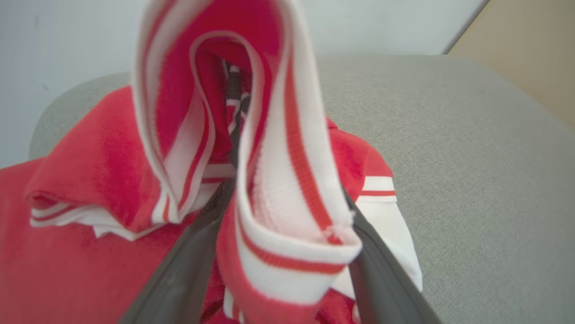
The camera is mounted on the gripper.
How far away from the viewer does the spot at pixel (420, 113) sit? ~11.5 inches
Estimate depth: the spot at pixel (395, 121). ~10.2 inches
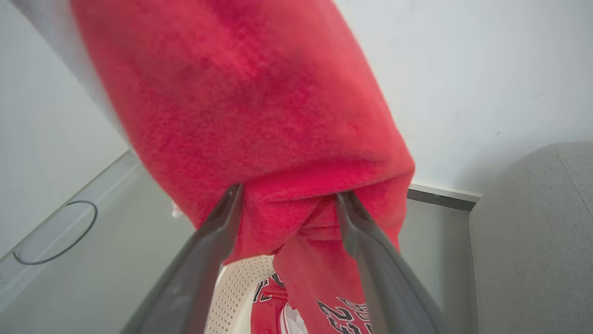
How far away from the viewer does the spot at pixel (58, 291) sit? ~23.0 inches
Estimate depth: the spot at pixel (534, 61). ~15.1 inches
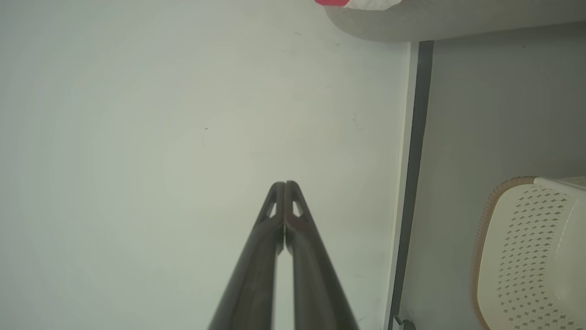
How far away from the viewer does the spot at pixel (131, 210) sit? ~23.6 inches
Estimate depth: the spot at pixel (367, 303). ~34.9 inches
